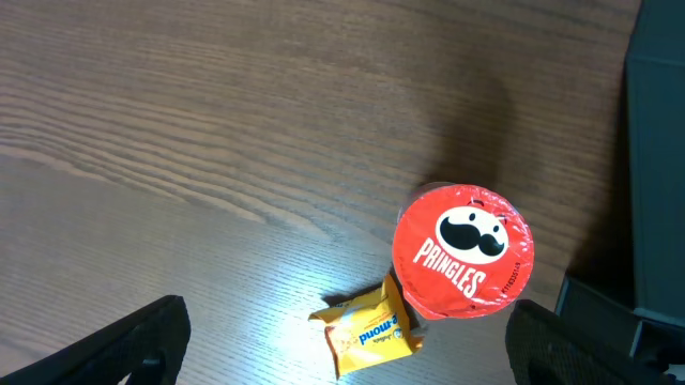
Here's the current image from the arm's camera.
Could you work out the 3D offset from the gripper's fingertips to the lid? Three numbers please, in centimetres, along the camera axes: x forward, y left, z up. Answer: (8.6, -6.2, 0.7)
Find x, y, z, in centimetres, such that the yellow packet is at the fingertip point plus (x, y, z) along the camera axes x forward, y left, z up. Answer: (16.7, -2.0, -7.6)
